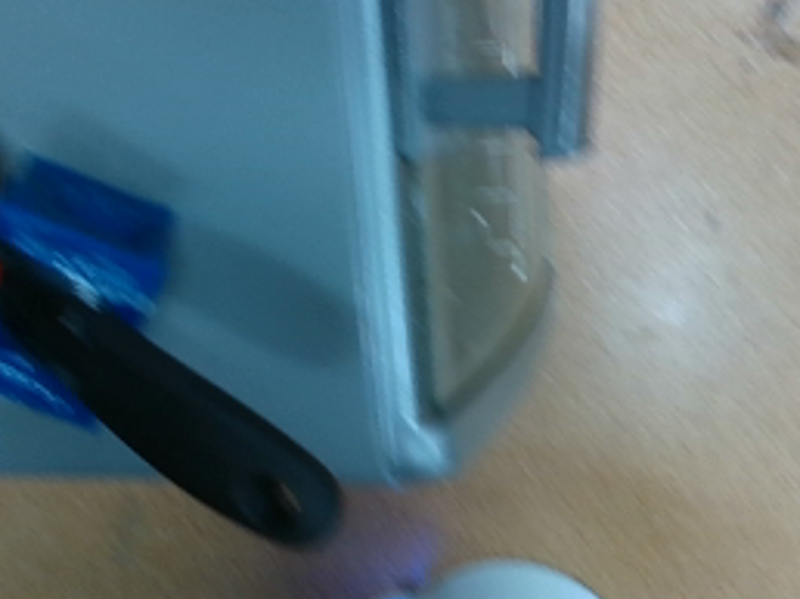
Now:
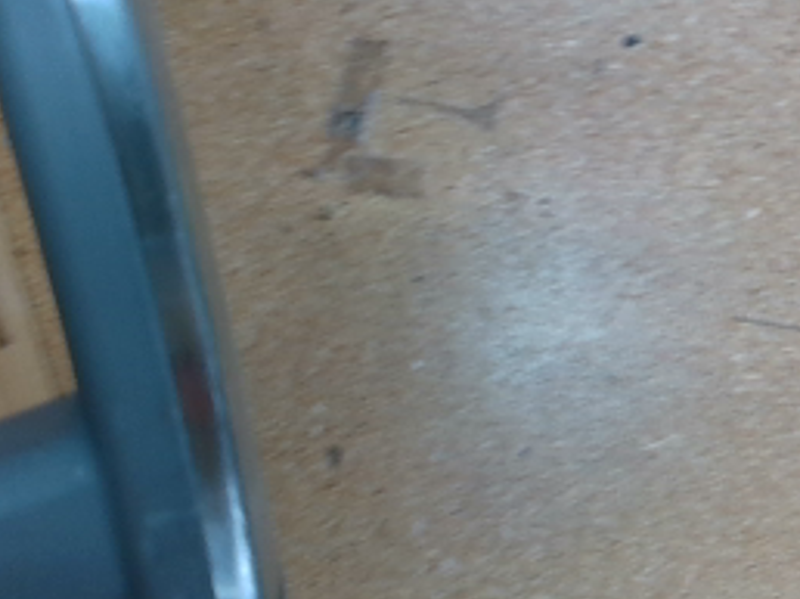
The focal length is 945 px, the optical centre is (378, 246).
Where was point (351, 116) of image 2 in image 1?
[776, 5]
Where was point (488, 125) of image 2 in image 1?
out of view
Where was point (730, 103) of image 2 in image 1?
out of view
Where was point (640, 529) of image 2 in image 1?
out of view
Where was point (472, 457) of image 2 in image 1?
[792, 236]
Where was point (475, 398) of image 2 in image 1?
out of view
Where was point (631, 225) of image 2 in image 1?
out of view
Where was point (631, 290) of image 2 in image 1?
out of view
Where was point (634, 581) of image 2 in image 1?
out of view
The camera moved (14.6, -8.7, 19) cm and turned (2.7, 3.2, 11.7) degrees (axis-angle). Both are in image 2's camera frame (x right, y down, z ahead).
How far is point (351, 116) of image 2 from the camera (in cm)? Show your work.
Match in image 1: (776, 5)
Lens distortion: small
Without the rotation = (776, 5) rotated by (-2.7, -3.2, -11.7) degrees = (661, -12)
Shift in x = 661 − 351 = 310 px
Pixels from centre = 661 − 378 = 283 px
Depth = (focal length × move right − pixels from centre × move ahead) ÷ shift = (945 × 14.6 − 283 × 19) ÷ 310 = (13797 − 5377) ÷ 310 = 8420 ÷ 310 = 27.2 cm
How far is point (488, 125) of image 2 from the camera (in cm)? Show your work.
Match in image 1: out of view, so can't triangulate
Depth by eye ≈ 27.2 cm
